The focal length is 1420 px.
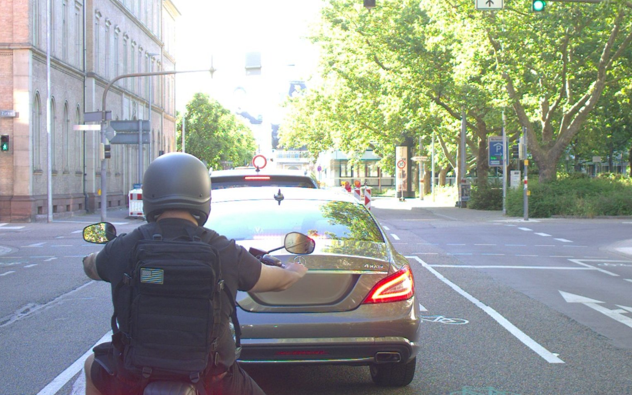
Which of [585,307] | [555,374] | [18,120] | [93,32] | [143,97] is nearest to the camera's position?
[555,374]

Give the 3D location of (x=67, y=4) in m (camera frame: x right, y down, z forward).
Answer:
(-9.43, -7.25, 53.78)

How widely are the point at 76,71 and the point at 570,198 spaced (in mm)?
19700

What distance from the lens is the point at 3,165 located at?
48541 mm

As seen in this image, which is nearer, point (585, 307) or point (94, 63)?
point (585, 307)

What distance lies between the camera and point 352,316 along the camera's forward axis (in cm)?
916

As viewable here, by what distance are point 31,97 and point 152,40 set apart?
30.9m

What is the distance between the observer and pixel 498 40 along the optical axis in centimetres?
5503

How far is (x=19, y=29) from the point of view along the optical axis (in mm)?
48307

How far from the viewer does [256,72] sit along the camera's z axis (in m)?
51.7

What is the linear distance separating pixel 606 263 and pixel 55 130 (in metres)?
28.9

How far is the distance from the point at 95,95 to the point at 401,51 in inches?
887

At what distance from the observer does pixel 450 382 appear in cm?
1067

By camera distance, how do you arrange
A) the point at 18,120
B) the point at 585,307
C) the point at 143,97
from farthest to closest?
the point at 143,97, the point at 18,120, the point at 585,307

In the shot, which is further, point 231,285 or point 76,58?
point 76,58

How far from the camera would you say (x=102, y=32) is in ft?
199

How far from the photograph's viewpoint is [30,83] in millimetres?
48204

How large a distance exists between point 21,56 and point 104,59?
1253cm

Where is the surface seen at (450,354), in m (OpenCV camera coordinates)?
(1.16, 1.35, 12.28)

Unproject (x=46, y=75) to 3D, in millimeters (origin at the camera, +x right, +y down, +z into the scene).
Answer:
(-9332, -4193, 49175)

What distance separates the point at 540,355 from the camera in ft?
40.4

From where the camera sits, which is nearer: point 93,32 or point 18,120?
point 18,120

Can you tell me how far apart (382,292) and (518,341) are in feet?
15.5
